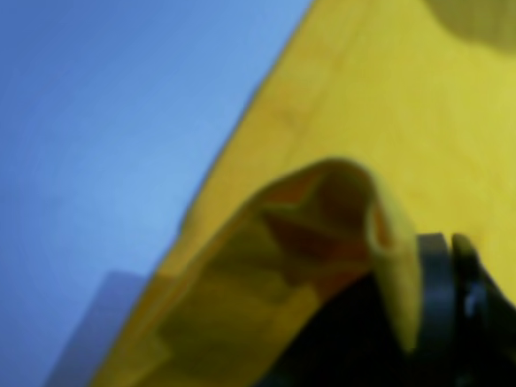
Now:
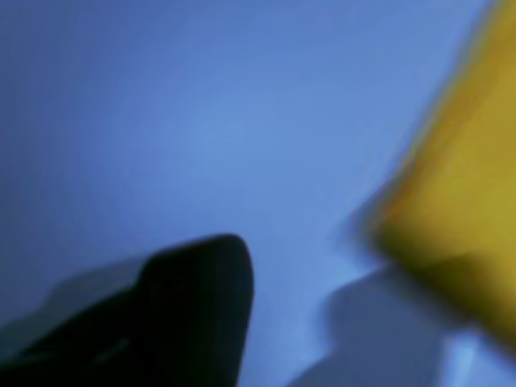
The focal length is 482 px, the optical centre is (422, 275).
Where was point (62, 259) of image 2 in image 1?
out of view
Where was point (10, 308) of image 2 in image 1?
out of view
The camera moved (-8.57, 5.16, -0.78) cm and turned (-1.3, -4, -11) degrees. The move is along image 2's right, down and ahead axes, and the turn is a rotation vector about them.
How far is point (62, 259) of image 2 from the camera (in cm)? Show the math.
In image 1: out of view, so can't triangulate
Estimated depth ≈ 12.7 cm
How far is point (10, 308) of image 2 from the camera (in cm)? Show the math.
In image 1: out of view, so can't triangulate
Estimated depth ≈ 12.1 cm
